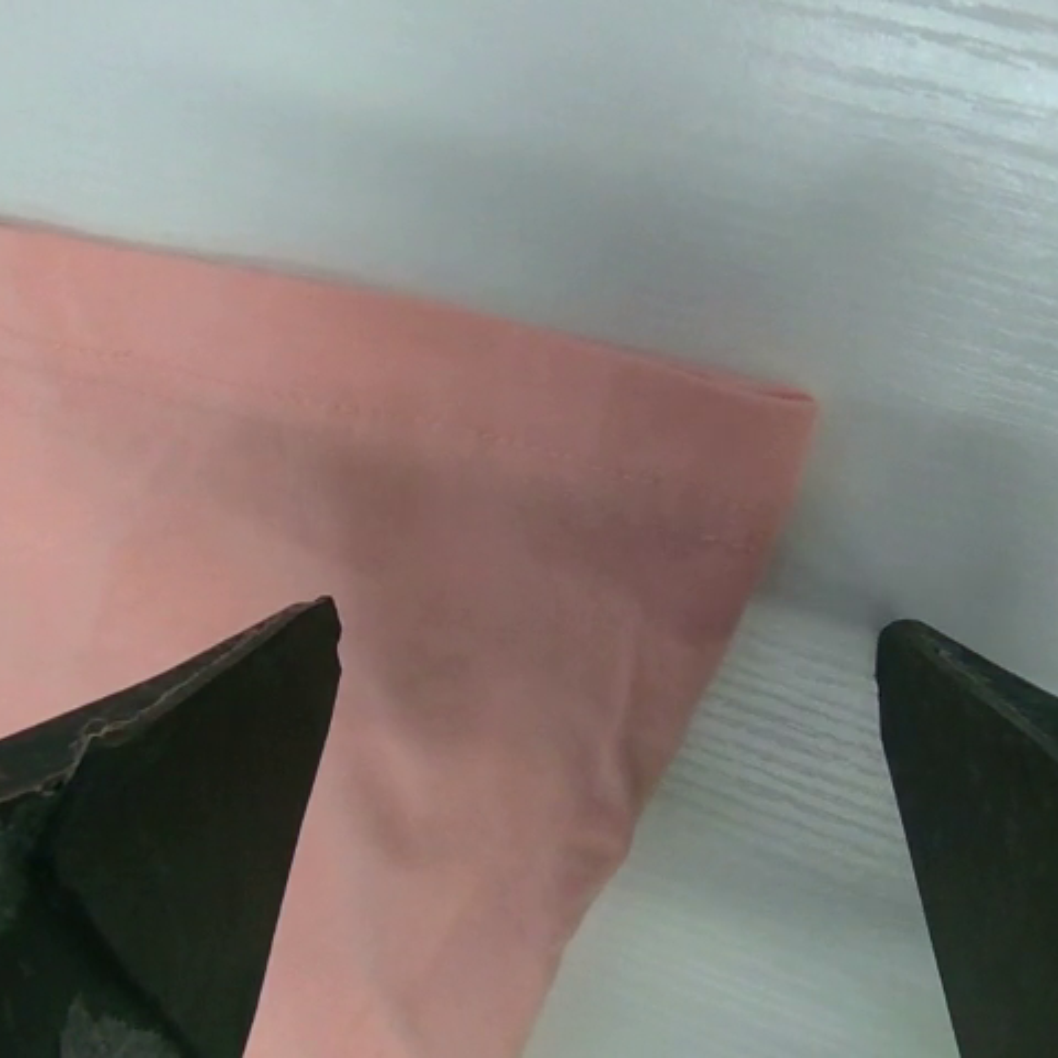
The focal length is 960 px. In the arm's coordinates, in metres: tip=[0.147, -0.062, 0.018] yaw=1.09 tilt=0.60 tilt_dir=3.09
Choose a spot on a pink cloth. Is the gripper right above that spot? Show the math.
Pink cloth: pixel (56, 446)
Where the gripper would land: (620, 615)
Offset right in the picture ~ -0.107 m
Offset up in the picture ~ 0.022 m
Picture right, in the arm's axes = (cos(yaw), sin(yaw)) = (cos(1.09), sin(1.09)) = (0.462, 0.887)
Picture up, in the arm's axes = (-sin(yaw), cos(yaw)) = (-0.887, 0.462)
Move = offset right * picture right + offset up * picture up = -0.107 * (0.462, 0.887) + 0.022 * (-0.887, 0.462) = (-0.069, -0.085) m
Goal = tip + move = (0.147, -0.062) + (-0.069, -0.085) = (0.078, -0.147) m
Length of the move = sqrt((-0.069)**2 + (-0.085)**2) = 0.109 m
Lined up (within 0.02 m)? 0.109 >= 0.02, so no
